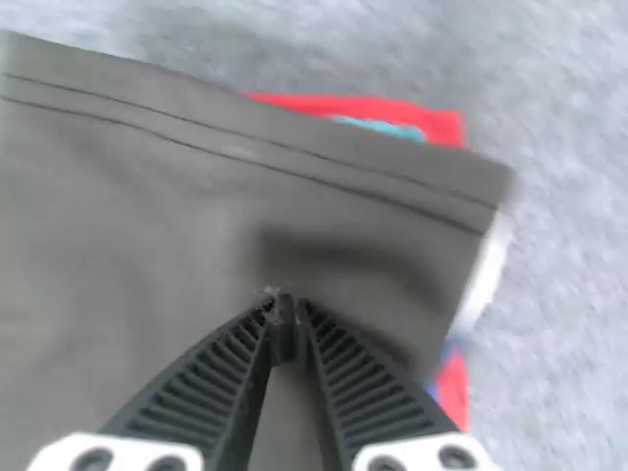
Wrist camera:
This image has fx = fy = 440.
the spot at (560, 177) further than 10 cm from cam
True or false? True.
i need the depth for the spot at (522, 287)
(Unit: centimetres) 24.5 cm from the camera.
In this picture, how far from the camera is the spot at (557, 188)? (Unit: centimetres) Depth: 24.4 cm.
Distance between the spot at (560, 177) and the spot at (398, 374) please
(Unit: centimetres) Roughly 20.8 cm.
How far are the spot at (557, 188) and the spot at (175, 397) from each other? (Unit: centimetres) Just about 23.6 cm.
